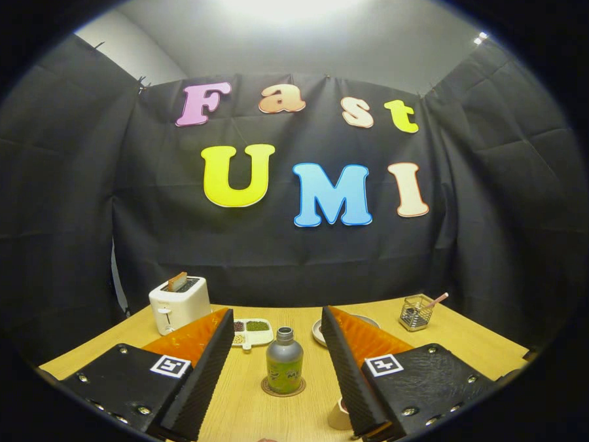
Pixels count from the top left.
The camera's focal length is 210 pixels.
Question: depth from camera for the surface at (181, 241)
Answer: About 801 mm.

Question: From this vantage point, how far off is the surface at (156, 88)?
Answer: About 833 mm.

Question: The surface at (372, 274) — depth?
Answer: About 868 mm.

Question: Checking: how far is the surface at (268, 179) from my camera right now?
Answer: About 863 mm.

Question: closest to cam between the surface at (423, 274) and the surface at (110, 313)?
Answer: The surface at (110, 313).

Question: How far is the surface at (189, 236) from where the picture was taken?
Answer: About 806 mm.

